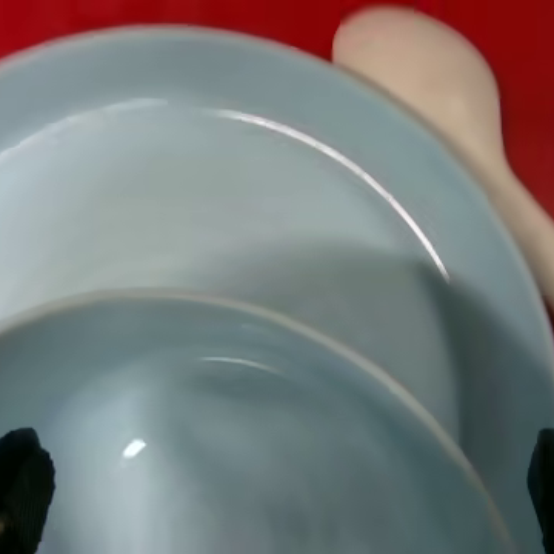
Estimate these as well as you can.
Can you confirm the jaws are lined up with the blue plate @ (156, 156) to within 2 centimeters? no
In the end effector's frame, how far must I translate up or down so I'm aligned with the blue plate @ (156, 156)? 4.4 centimeters up
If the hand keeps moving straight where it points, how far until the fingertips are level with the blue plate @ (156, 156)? 5.9 centimeters
